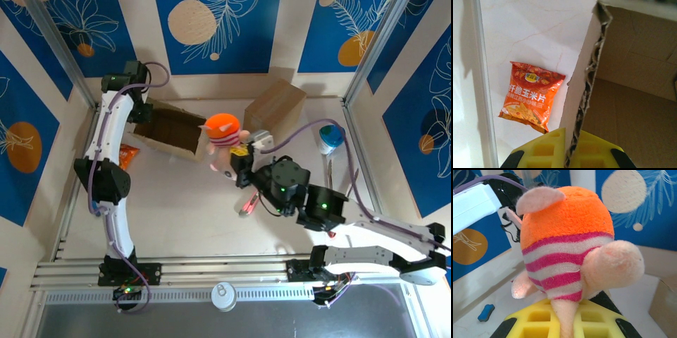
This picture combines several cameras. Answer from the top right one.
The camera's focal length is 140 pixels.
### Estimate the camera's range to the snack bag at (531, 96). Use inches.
About 11.4 inches.

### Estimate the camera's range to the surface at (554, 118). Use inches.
About 13.0 inches.

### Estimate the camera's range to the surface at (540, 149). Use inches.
About 2.7 inches.

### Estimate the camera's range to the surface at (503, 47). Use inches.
About 13.5 inches.

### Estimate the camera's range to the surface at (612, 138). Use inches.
About 6.2 inches.

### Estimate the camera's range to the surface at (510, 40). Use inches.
About 13.2 inches.

